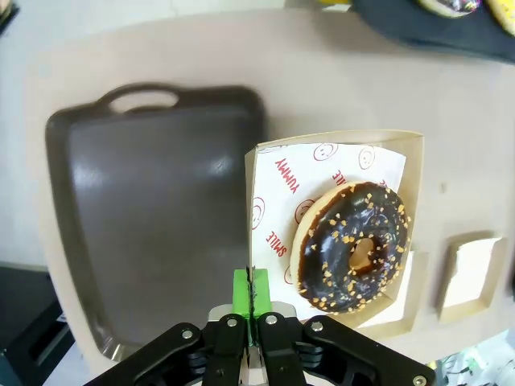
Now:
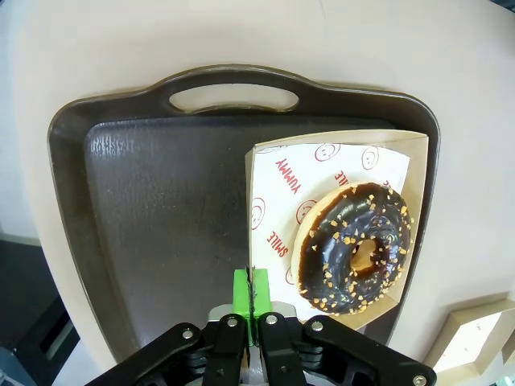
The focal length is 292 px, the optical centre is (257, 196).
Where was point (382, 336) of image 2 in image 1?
hidden
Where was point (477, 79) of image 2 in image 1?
[311, 65]
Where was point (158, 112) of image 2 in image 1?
[105, 113]
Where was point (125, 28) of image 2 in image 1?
[89, 67]
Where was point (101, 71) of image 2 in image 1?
[76, 93]
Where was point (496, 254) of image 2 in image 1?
hidden
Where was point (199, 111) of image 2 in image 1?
[127, 111]
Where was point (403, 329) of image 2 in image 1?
hidden
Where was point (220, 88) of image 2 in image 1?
[138, 97]
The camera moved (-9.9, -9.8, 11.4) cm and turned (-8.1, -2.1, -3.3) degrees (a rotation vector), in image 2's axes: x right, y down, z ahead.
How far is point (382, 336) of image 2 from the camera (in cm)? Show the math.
Match in image 1: hidden, so can't triangulate
Estimated depth ≈ 24.2 cm
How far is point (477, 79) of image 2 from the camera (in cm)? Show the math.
Match in image 1: (311, 65)
Lens distortion: too large to triangulate
Estimated depth ≈ 18.1 cm
